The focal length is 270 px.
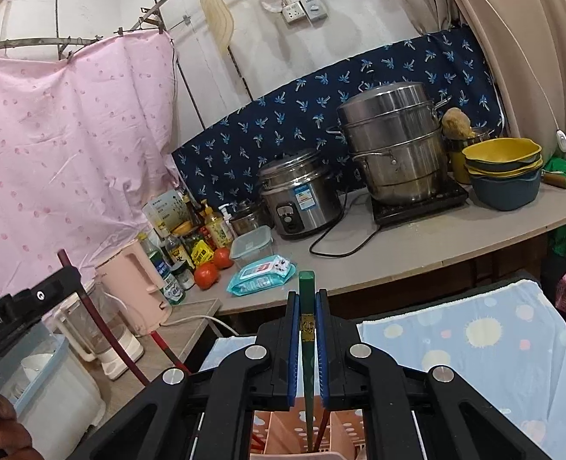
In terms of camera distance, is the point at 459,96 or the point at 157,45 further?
the point at 157,45

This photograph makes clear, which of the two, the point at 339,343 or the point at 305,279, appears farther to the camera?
the point at 305,279

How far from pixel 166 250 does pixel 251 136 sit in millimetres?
579

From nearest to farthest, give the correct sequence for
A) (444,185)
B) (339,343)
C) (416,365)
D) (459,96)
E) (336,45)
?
1. (339,343)
2. (416,365)
3. (444,185)
4. (459,96)
5. (336,45)

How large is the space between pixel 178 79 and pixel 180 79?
1.4cm

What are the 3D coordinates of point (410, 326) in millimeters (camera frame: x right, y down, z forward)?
(215, 165, 399)

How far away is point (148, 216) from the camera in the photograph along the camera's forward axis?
1.068 meters

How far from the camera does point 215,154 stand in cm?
115.8

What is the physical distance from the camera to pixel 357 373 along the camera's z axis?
70 mm

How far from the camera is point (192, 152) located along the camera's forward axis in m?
1.180

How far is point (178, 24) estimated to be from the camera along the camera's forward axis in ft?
3.271

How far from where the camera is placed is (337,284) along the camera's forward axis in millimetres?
579

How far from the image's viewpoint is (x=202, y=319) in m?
0.627

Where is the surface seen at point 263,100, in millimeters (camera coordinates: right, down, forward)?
(-86, -524, 993)

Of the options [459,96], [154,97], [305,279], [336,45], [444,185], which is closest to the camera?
[305,279]

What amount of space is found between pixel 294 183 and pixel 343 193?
1.217ft

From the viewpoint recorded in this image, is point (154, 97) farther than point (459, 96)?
Yes

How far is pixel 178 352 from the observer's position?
52.6cm

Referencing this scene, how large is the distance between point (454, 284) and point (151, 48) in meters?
1.546

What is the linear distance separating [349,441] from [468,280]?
583 millimetres

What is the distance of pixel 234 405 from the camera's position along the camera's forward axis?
56 millimetres

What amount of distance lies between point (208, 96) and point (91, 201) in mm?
732

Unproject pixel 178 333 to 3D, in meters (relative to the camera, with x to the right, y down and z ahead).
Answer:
(-0.269, 0.258, 0.603)
